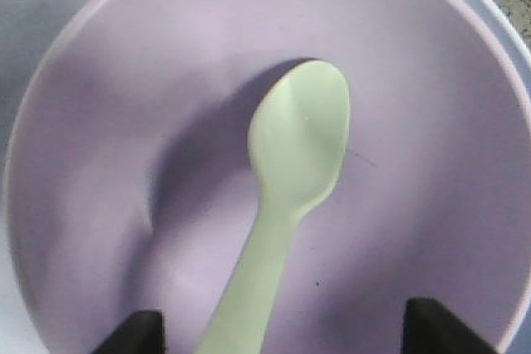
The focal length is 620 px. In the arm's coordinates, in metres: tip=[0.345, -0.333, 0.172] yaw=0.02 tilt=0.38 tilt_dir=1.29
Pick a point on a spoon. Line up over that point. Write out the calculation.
Spoon: pixel (299, 124)
Going straight down, the gripper lands at: (263, 303)
Error right in the image ≈ 0.015 m
Error up in the image ≈ 0.049 m
Image right, in the arm's axes = (cos(yaw), sin(yaw)) = (cos(0.02), sin(0.02)) = (1.000, 0.020)
Image up, in the arm's axes = (-sin(yaw), cos(yaw)) = (-0.020, 1.000)
Move = error right × image right + error up × image up = 0.015 × (1.000, 0.020) + 0.049 × (-0.020, 1.000) = (0.014, 0.049) m
Target = tip + move = (0.345, -0.333) + (0.014, 0.049) = (0.359, -0.284) m
Distance to move = √(0.014² + 0.049²) = 0.051 m
Already lined up (within 0.02 m)? 0.051 ≥ 0.02, so no
